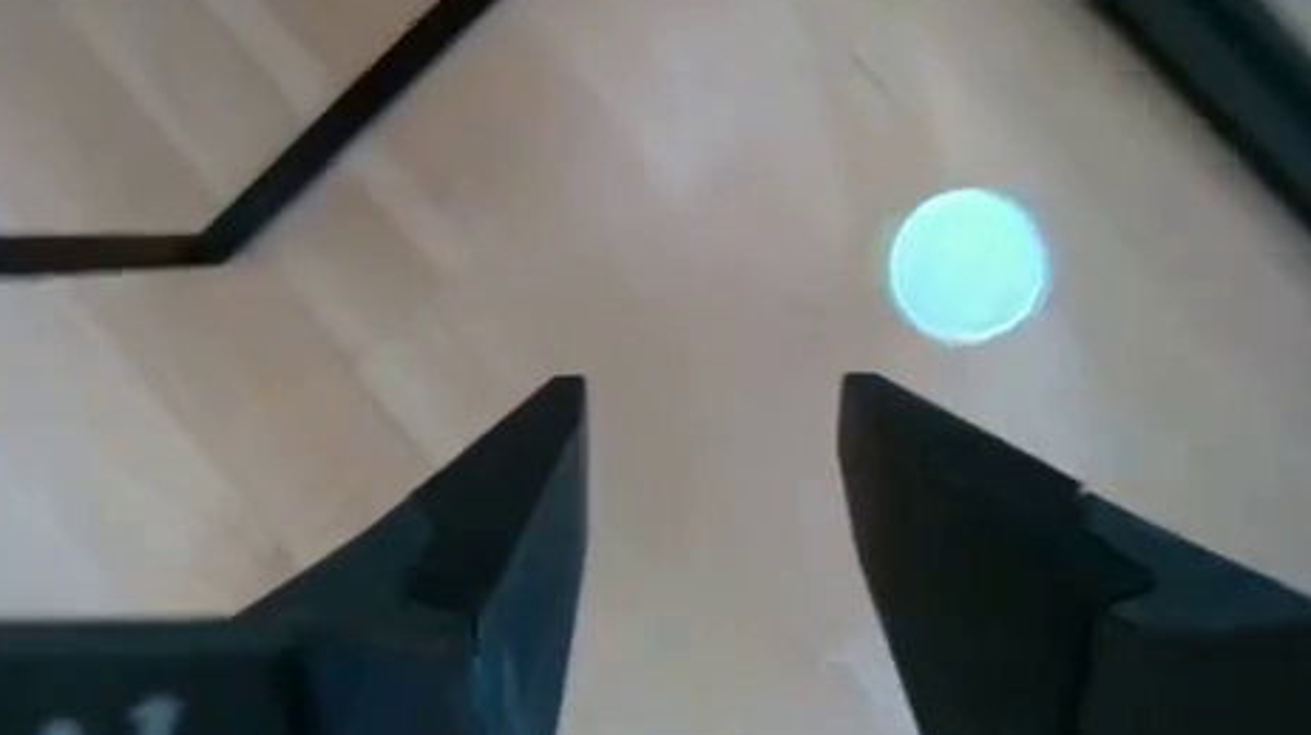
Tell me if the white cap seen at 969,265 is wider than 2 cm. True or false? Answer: true
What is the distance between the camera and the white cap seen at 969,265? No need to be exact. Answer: 23 cm
